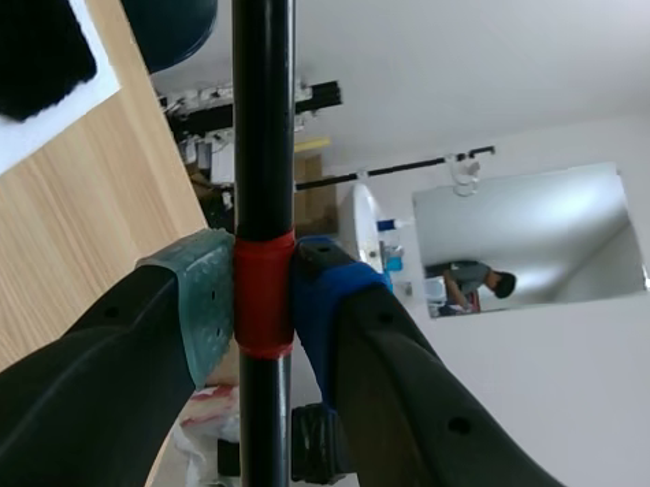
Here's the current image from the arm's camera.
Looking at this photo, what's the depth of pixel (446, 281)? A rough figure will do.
259 cm from the camera.
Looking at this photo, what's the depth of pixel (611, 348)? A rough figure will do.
234 cm from the camera.
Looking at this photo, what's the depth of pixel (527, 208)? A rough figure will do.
257 cm from the camera.
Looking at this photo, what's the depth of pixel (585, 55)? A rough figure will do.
204 cm from the camera.
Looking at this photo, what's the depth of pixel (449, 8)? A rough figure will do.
175 cm from the camera.
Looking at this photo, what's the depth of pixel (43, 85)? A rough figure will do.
28 cm from the camera.
